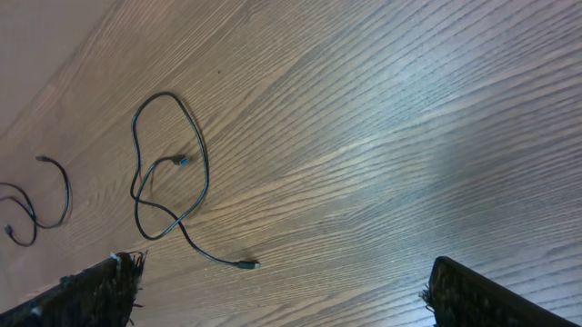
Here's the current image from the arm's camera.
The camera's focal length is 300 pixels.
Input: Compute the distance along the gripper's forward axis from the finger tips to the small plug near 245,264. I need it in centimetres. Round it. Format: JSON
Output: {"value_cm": 25}
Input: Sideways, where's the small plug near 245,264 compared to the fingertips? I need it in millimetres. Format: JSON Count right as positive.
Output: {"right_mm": -63}
